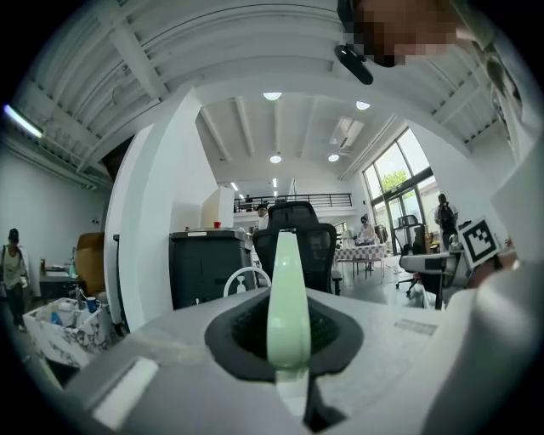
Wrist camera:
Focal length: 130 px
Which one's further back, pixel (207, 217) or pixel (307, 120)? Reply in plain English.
The farther one is pixel (307, 120).
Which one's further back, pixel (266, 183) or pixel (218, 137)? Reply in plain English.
The farther one is pixel (266, 183).
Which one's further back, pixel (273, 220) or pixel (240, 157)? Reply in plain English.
The farther one is pixel (240, 157).
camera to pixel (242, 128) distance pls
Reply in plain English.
I'd say 4.82 m.
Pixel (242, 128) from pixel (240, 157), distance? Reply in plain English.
It comes to 1.73 m.
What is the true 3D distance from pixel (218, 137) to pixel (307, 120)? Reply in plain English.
Close to 3.92 m.
